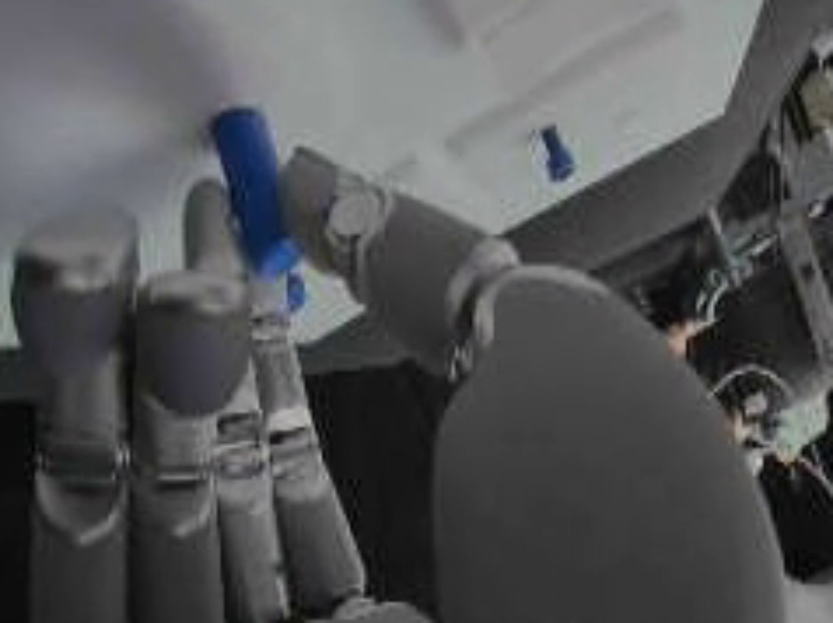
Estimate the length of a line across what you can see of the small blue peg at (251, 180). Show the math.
Actual size ≈ 4.6 cm
Opposite edges: (237, 111), (272, 279)
Apparent size = √((272 - 237)² + (279 - 111)²) = 172 px
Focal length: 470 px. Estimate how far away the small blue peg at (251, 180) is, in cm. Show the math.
Depth = focal length × actual size / apparent size = 470 × 4.6 / 172 = 12.6 cm
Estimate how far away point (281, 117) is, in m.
0.162
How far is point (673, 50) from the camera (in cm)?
18.3
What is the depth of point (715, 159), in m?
0.369
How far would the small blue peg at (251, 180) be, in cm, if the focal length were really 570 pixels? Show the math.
Depth = focal length × actual size / apparent size = 570 × 4.6 / 172 = 15.2 cm
